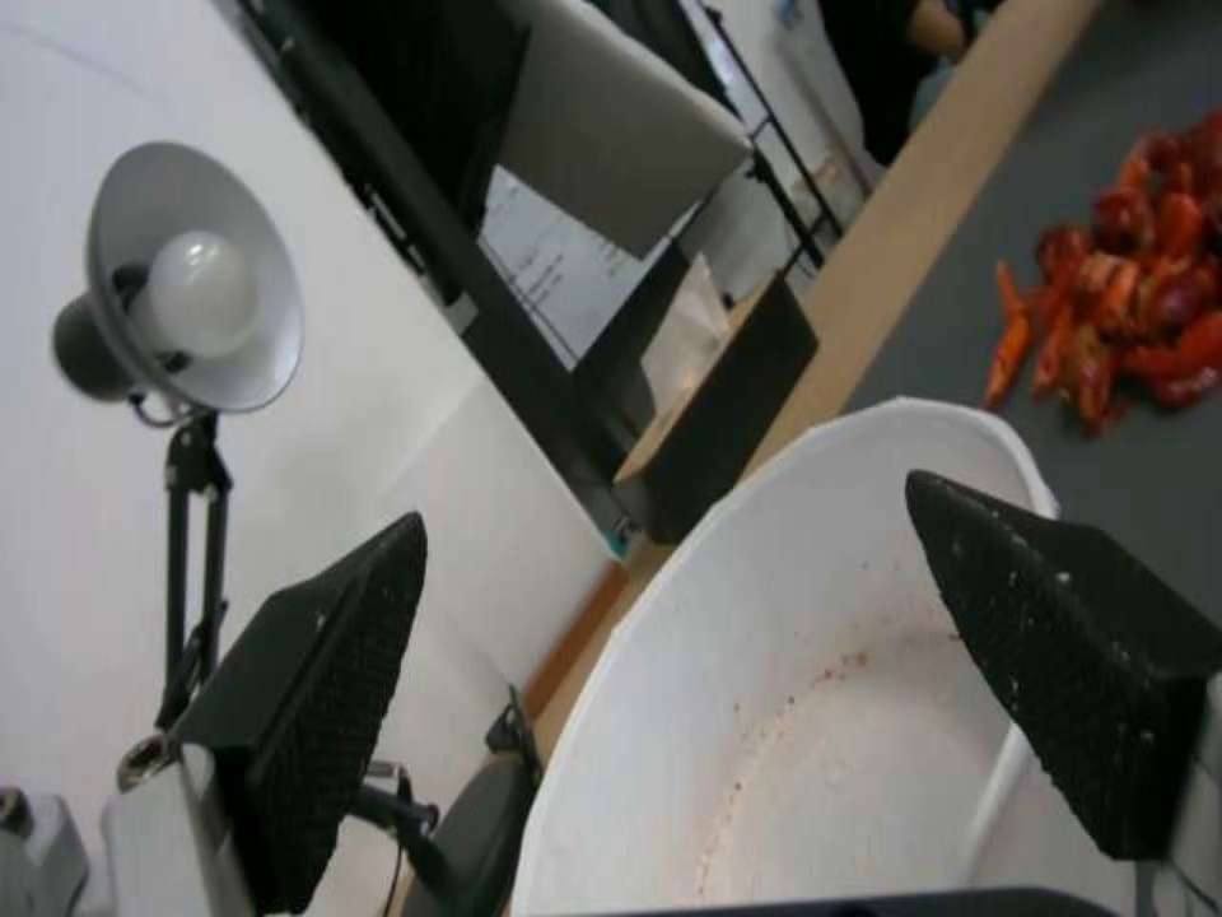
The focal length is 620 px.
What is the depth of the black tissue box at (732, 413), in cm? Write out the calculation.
Physical size ≈ 8.3 cm
Edge pixels: (695, 386), (763, 436)
Size in the image = √((763 − 695)² + (436 − 386)²) = 84 px
Depth = focal length × physical size ÷ size in the image = 620 × 8.3 ÷ 84 = 61.3 cm
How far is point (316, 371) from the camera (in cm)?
66.4
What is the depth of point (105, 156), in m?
0.624
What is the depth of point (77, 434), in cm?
62.4
